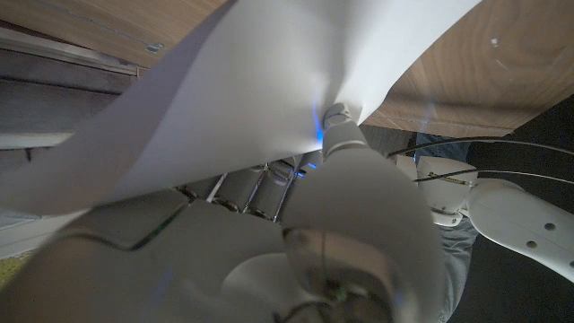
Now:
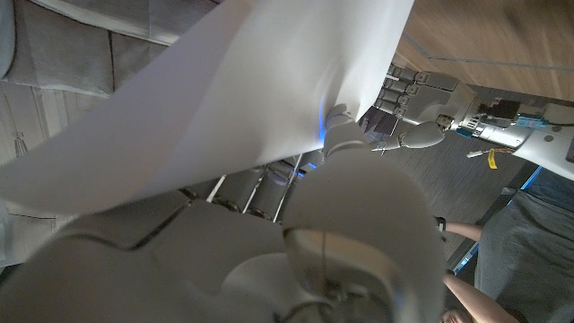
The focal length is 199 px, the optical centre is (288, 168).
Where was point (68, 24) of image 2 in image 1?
out of view
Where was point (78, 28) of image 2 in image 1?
out of view
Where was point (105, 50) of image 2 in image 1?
out of view
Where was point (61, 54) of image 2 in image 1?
out of view
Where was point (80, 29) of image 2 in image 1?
out of view
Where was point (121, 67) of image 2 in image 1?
out of view
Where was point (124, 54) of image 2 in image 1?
out of view
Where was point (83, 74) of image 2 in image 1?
out of view
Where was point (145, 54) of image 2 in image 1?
out of view
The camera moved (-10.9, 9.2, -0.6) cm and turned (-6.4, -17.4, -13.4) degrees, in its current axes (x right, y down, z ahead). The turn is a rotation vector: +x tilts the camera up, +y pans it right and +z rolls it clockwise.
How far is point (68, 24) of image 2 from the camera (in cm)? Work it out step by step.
In image 1: out of view, so can't triangulate
Estimated depth ~ 44.9 cm
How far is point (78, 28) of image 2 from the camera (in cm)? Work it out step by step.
In image 1: out of view, so can't triangulate
Estimated depth ~ 45.7 cm
